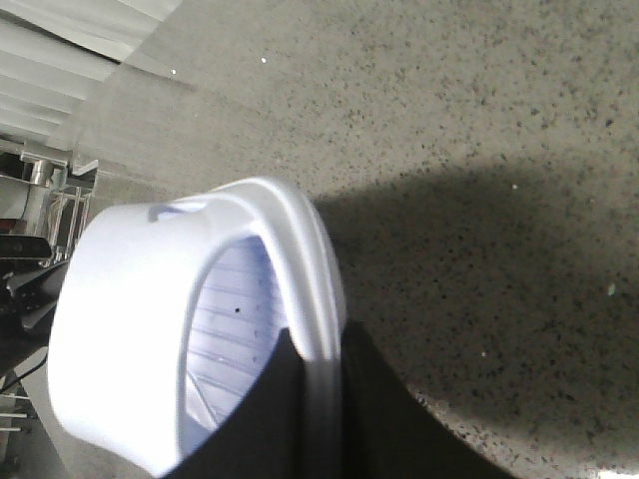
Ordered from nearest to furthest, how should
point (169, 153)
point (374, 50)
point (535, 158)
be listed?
1. point (535, 158)
2. point (374, 50)
3. point (169, 153)

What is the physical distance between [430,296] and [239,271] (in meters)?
0.107

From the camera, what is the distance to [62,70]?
0.970m

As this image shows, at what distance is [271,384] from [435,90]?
0.671 feet

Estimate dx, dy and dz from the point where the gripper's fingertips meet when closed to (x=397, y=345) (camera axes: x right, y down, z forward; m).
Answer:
(0.035, 0.024, 0.119)

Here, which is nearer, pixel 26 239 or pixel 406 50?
pixel 406 50

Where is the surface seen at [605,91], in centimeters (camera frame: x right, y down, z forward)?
(10.5, -5.1, 18.4)

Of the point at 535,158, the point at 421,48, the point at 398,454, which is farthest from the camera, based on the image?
the point at 421,48

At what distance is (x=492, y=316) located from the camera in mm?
200

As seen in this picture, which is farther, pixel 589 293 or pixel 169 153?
pixel 169 153

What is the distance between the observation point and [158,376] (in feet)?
0.386

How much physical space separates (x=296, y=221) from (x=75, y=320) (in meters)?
0.075

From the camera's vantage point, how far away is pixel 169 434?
0.114 m

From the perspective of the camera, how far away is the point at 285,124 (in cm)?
36.7

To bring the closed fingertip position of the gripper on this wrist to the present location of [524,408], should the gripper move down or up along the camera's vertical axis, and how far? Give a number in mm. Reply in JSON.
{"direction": "down", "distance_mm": 35}

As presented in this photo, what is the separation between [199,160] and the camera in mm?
489

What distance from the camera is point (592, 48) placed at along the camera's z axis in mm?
191

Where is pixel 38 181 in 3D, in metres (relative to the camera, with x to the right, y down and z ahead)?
(-0.608, -0.103, 1.053)

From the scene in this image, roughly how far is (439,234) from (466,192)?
23mm

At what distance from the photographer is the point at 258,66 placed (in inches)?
16.77

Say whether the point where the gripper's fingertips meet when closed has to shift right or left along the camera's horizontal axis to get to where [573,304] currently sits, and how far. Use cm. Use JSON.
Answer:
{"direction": "right", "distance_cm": 8.9}

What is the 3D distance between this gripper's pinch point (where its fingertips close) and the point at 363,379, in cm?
3.2

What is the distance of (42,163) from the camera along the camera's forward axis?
3.432 feet

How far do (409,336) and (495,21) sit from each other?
154 millimetres

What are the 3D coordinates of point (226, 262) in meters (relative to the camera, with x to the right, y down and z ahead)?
(-0.031, 0.011, 0.158)

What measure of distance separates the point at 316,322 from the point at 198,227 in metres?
0.048

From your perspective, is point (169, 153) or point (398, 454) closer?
point (398, 454)
